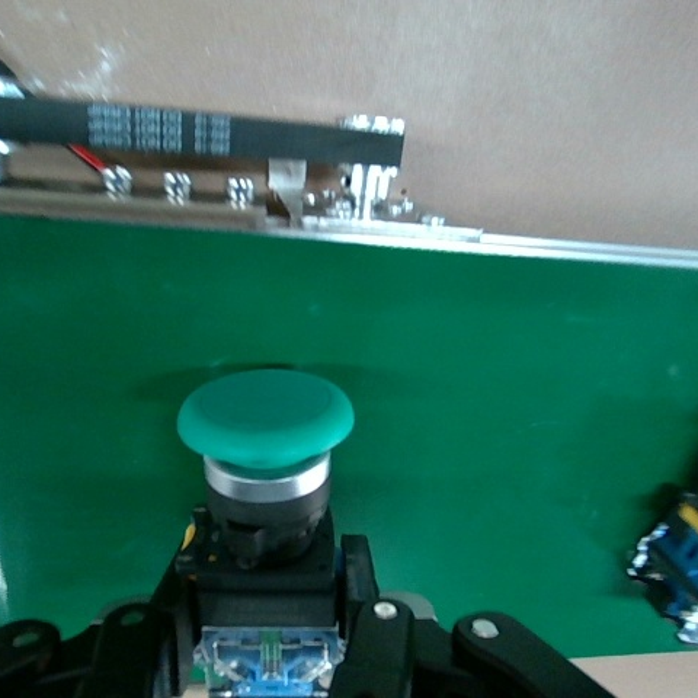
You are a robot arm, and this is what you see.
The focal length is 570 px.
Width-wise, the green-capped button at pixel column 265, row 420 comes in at 3.9 cm.
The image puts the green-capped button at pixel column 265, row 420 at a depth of 12.7 cm.
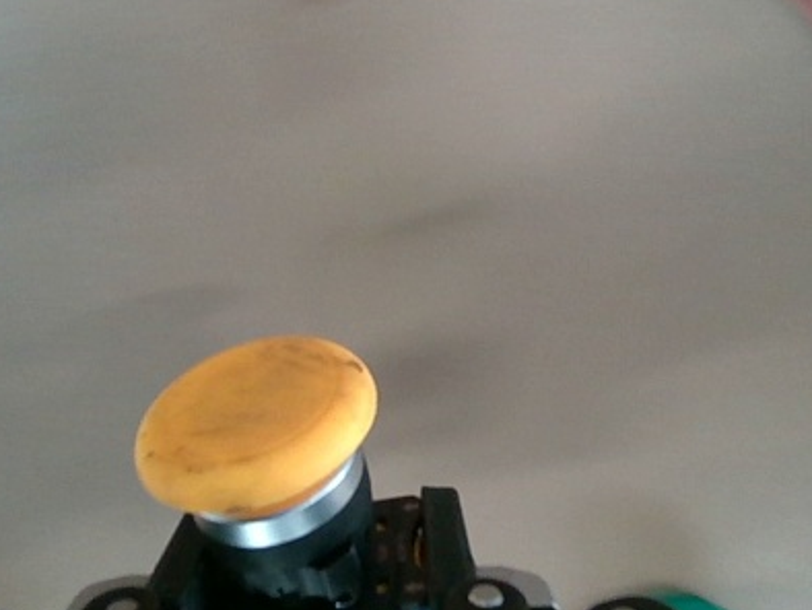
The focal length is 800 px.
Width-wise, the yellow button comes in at 3.7 cm.
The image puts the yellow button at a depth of 11.8 cm.
